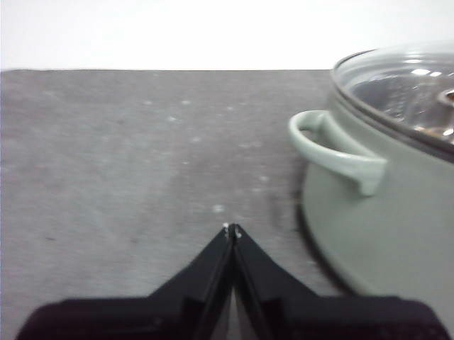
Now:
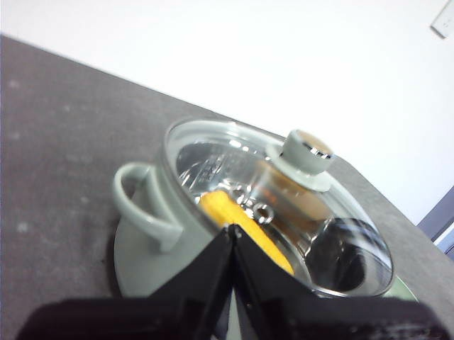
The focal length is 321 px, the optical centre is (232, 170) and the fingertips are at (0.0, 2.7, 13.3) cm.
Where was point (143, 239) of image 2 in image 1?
[337, 185]
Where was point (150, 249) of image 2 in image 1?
[348, 196]
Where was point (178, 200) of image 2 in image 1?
[369, 128]
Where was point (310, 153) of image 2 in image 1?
out of view
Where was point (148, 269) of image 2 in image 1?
[351, 219]
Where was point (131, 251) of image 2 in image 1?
[326, 203]
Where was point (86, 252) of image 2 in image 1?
[278, 223]
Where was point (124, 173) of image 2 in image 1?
[298, 119]
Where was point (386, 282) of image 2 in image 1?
out of view
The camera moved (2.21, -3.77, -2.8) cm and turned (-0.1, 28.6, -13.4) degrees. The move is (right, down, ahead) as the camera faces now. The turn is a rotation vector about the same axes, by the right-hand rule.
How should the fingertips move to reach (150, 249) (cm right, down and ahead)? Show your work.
Same point in image 1: (348, 196)
Lens distortion: small
Corrected for the turn = (348, 196) rotated by (0.1, -28.6, 13.4) degrees = (175, 201)
Parallax in y = 201 - 249 = -48 px
Pixels from centre = 201 - 170 = 31 px
Depth = (focal length · move down - pixels from centre · move ahead) / parallax = (321 · (-3.77) - 31 · (-2.8)) / (-48) = (-1210.17 - (-86.8)) / (-48) = -1123.37 / (-48) = 23.4 cm
Right of the camera = (x - centre x) · depth / focal length = (150 - 232) · 23.4 / 321 = -6.0 cm
Down from the camera = (y - centre y) · depth / focal length = (249 - 170) · 23.4 / 321 = 5.8 cm
Offset = (right, down, depth) - fingertips = (-6.0, 5.8, 23.4) - (0.0, 2.7, 13.3) = (-6.0, 3.1, 10.1) cm
Between the fingers? no
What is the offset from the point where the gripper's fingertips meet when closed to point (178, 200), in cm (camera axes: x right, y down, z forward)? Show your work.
Same point in image 1: (369, 128)
Lens distortion: small
Corrected for the turn = (369, 128) rotated by (0.1, -28.6, 13.4) degrees = (208, 143)
Parallax in y = 143 - 200 = -57 px
Pixels from centre = 143 - 170 = -27 px
Depth = (focal length · move down - pixels from centre · move ahead) / parallax = (321 · (-3.77) - (-27) · (-2.8)) / (-57) = (-1210.17 - 75.6) / (-57) = -1285.77 / (-57) = 22.6 cm
Right of the camera = (x - centre x) · depth / focal length = (178 - 232) · 22.6 / 321 = -3.8 cm
Down from the camera = (y - centre y) · depth / focal length = (200 - 170) · 22.6 / 321 = 2.1 cm
Offset = (right, down, depth) - fingertips = (-3.8, 2.1, 22.6) - (0.0, 2.7, 13.3) = (-3.8, -0.6, 9.3) cm
Between the fingers? no
